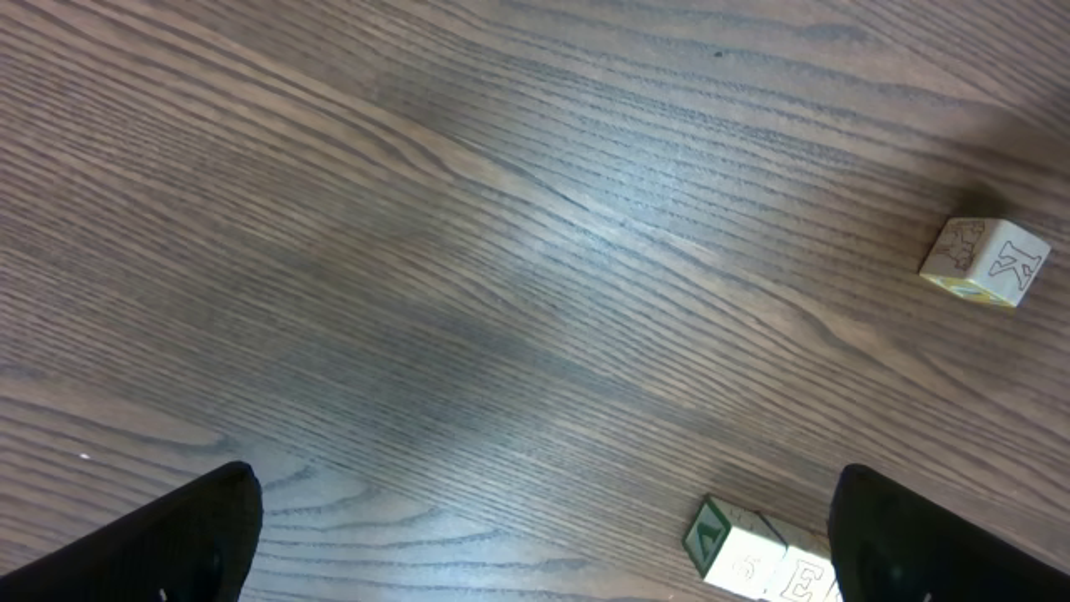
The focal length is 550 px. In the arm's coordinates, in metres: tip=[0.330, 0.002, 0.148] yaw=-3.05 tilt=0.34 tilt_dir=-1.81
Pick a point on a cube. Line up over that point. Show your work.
Cube: at (805, 577)
Spot straight below the gripper: (497, 329)
Offset right in the image: about 0.142 m
Offset up in the image: about -0.114 m
Image right, in the arm's axes = (cos(yaw), sin(yaw)) = (cos(-3.05), sin(-3.05)) = (-0.996, -0.091)
Image up, in the arm's axes = (-sin(yaw), cos(yaw)) = (0.091, -0.996)
Move = offset right * image right + offset up * image up = 0.142 * (-0.996, -0.091) + (-0.114) * (0.091, -0.996) = (-0.152, 0.101) m
New position = tip + move = (0.330, 0.002) + (-0.152, 0.101) = (0.178, 0.103) m
Distance to move = sqrt((-0.152)^2 + 0.101^2) = 0.182 m
Already lined up (within 0.02 m)? 0.182 >= 0.02, so no
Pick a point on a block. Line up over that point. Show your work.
Block: at (987, 256)
Spot straight below the gripper: (497, 329)
Offset right in the image: about 0.213 m
Offset up in the image: about 0.036 m
Image right, in the arm's axes = (cos(yaw), sin(yaw)) = (cos(-3.05), sin(-3.05)) = (-0.996, -0.091)
Image up, in the arm's axes = (-sin(yaw), cos(yaw)) = (0.091, -0.996)
Move = offset right * image right + offset up * image up = 0.213 * (-0.996, -0.091) + 0.036 * (0.091, -0.996) = (-0.209, -0.055) m
New position = tip + move = (0.330, 0.002) + (-0.209, -0.055) = (0.121, -0.053) m
Distance to move = sqrt((-0.209)^2 + (-0.055)^2) = 0.216 m
Already lined up (within 0.02 m)? 0.216 >= 0.02, so no
